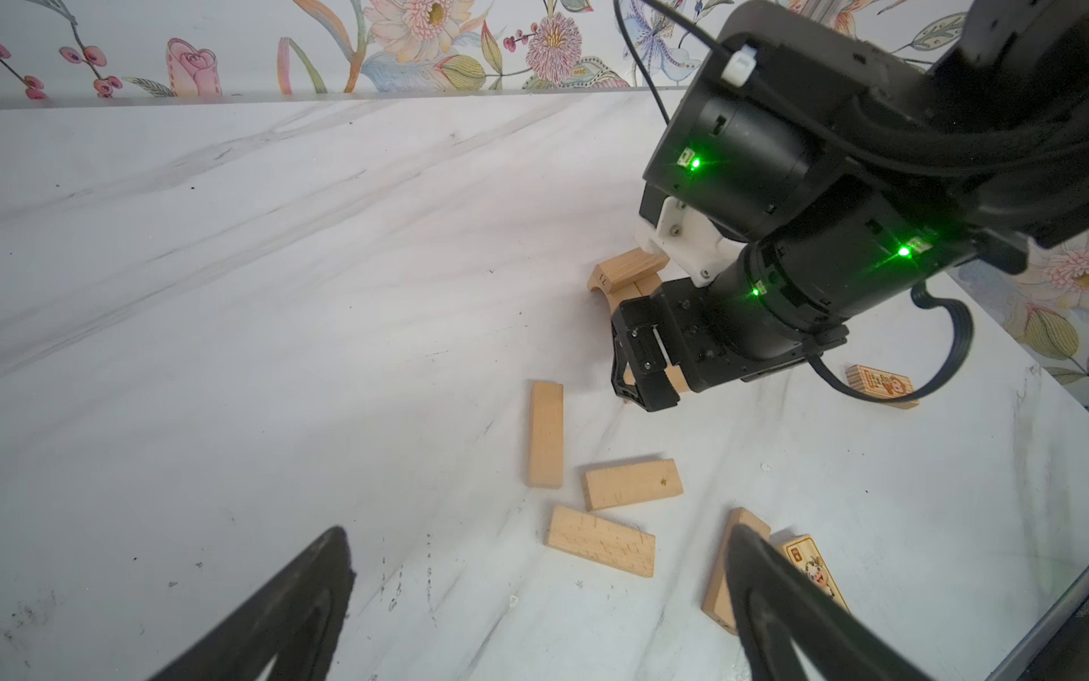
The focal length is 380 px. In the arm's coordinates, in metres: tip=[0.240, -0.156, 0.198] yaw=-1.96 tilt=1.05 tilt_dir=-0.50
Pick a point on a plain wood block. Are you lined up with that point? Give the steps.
Plain wood block: pixel (546, 398)
Spot straight below the gripper: (481, 580)
Offset right in the image ≈ 0.042 m
Offset up in the image ≈ 0.117 m
Image right, in the arm's axes = (cos(yaw), sin(yaw)) = (cos(-1.96), sin(-1.96)) = (-0.379, -0.925)
Image up, in the arm's axes = (-sin(yaw), cos(yaw)) = (0.925, -0.379)
Move = offset right × image right + offset up × image up = 0.042 × (-0.379, -0.925) + 0.117 × (0.925, -0.379) = (0.092, -0.083) m
Target = tip + move = (0.240, -0.156) + (0.092, -0.083) = (0.332, -0.239) m
Distance to move = √(0.092² + (-0.083)²) = 0.124 m
Lined up (within 0.02 m)? 0.124 ≥ 0.02, so no
